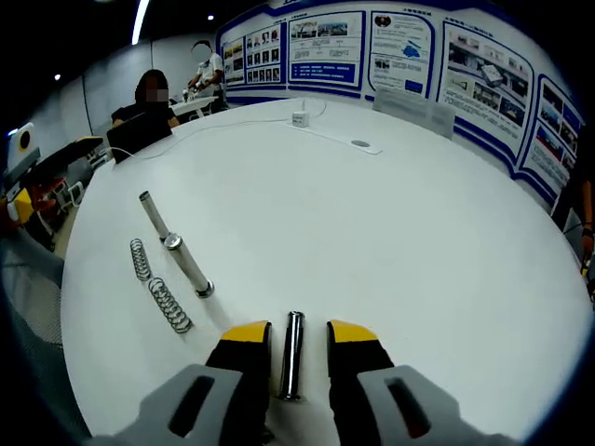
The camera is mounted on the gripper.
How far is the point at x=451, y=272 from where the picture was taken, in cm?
Its depth is about 14.4 cm.
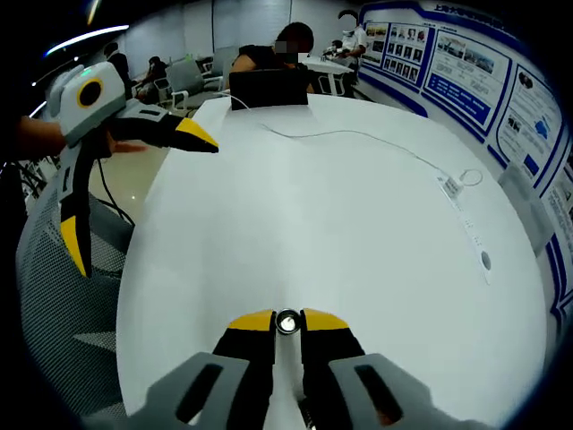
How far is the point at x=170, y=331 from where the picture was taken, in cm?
Its depth is about 14.1 cm.
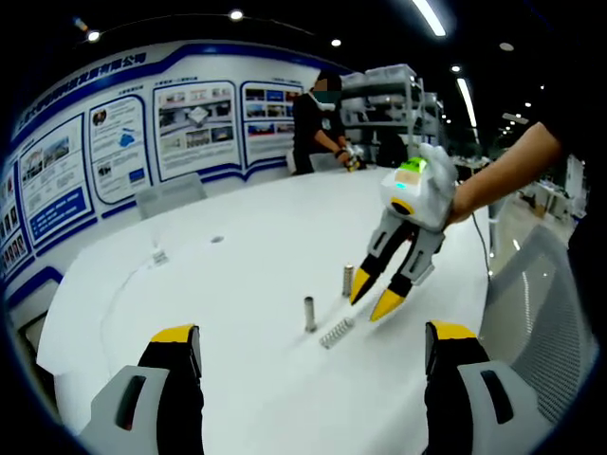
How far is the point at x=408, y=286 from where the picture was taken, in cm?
Its depth is about 20.1 cm.
